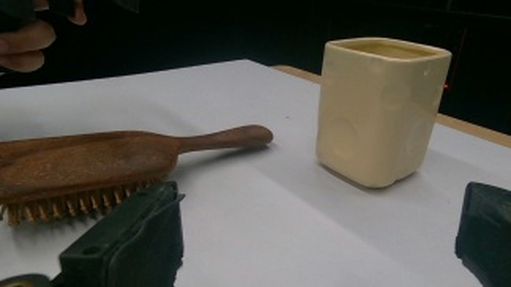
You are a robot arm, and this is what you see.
Along the camera's viewing axis, the cup @ [384, 73] is 23.9 centimetres out.
In camera coordinates, the handle @ [249, 136] has a depth of 33.1 centimetres.
The width across the cup @ [384, 73] works out to 9.4 centimetres.
Straight-line distance, the handle @ [249, 136] to the wooden hairbrush @ [49, 178]: 16.6 centimetres.
